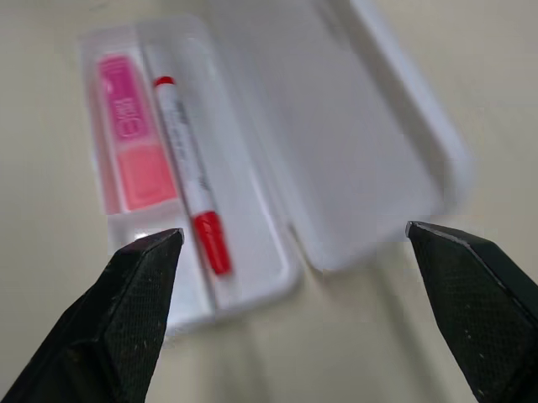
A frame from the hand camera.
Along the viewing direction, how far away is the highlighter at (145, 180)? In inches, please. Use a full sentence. Seen from the camera, the highlighter at (145, 180) lies at a depth of 6.9 inches.
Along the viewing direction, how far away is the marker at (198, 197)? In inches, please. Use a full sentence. Seen from the camera, the marker at (198, 197) lies at a depth of 7.0 inches.
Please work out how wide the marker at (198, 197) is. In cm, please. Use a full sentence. The breadth of the marker at (198, 197) is about 1.3 centimetres.
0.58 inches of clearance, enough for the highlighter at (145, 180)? no
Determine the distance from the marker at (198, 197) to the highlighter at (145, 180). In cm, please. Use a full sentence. The distance separating the marker at (198, 197) and the highlighter at (145, 180) is roughly 3.0 centimetres.
